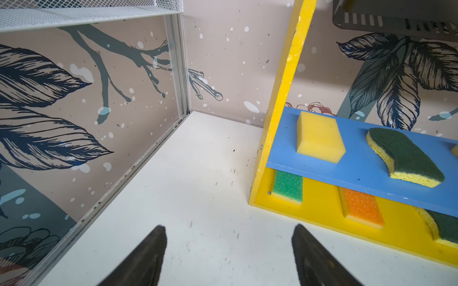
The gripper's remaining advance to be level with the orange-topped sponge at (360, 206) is 188 millimeters.
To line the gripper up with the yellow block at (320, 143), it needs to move 161 millimeters right.
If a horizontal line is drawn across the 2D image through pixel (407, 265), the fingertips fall above it.
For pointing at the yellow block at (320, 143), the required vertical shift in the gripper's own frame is down.
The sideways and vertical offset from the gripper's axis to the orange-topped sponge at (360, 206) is 292 millimeters right and 192 millimeters down.
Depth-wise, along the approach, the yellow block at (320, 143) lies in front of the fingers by 181 millimeters.
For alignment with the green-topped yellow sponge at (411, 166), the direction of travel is right.
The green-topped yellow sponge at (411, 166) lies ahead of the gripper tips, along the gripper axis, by 146 millimeters.
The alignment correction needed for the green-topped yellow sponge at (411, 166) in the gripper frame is 293 millimeters right and 63 millimeters down.
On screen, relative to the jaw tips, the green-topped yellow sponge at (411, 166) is higher.
